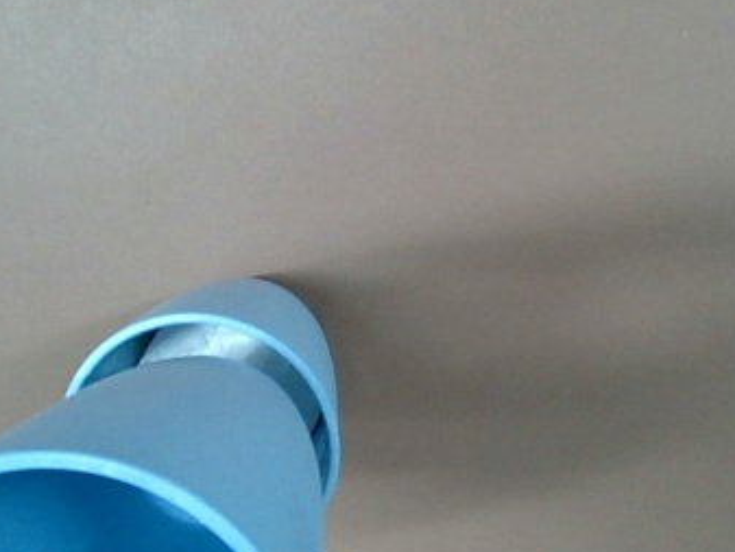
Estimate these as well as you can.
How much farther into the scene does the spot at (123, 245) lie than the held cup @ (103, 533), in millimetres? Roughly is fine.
115
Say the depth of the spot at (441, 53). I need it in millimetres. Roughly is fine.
312
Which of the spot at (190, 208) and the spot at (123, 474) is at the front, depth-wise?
spot at (123, 474)
